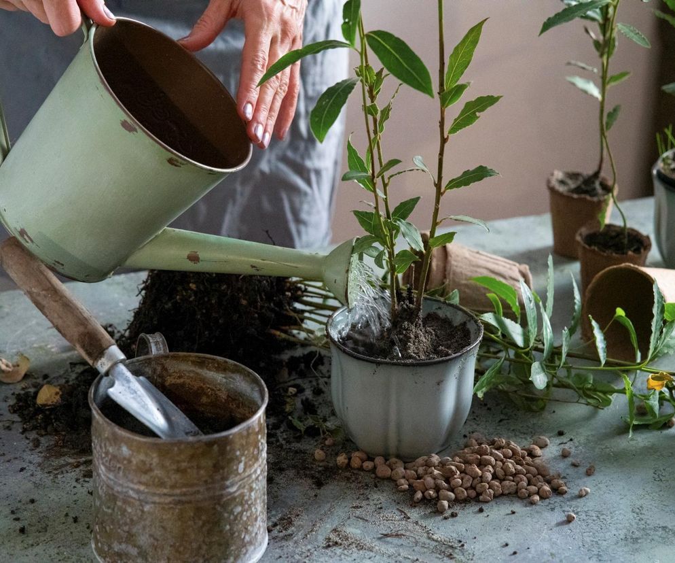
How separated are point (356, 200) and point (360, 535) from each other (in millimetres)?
1482

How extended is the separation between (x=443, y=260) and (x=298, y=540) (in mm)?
490

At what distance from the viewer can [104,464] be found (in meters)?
0.67

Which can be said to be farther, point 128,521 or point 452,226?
point 452,226

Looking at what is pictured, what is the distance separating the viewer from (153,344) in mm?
787

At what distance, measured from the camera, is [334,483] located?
846 millimetres

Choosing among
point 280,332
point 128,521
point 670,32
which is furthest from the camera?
point 670,32

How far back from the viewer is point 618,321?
112 cm

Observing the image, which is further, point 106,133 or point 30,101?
point 30,101

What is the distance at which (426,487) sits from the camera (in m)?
0.82

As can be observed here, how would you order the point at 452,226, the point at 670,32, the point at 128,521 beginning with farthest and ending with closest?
1. the point at 670,32
2. the point at 452,226
3. the point at 128,521

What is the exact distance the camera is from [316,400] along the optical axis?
3.27 ft

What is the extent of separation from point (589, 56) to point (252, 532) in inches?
77.7

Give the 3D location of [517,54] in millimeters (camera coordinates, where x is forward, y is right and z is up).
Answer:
(2184, 480, 608)

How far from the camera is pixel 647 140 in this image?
2.47 m

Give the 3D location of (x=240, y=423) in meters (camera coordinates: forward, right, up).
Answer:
(0.77, -0.09, -0.13)

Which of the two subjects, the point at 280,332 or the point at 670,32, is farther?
the point at 670,32

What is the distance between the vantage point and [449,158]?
7.34 ft

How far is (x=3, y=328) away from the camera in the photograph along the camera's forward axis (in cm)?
113

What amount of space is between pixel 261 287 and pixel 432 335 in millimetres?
267

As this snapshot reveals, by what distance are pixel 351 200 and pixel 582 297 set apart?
3.38 ft

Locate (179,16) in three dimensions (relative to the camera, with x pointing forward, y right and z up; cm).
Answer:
(128, -25, 41)

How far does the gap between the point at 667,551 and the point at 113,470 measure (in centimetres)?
50
